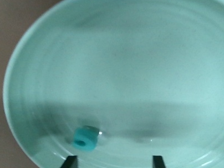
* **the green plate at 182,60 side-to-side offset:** right 5.0 centimeters
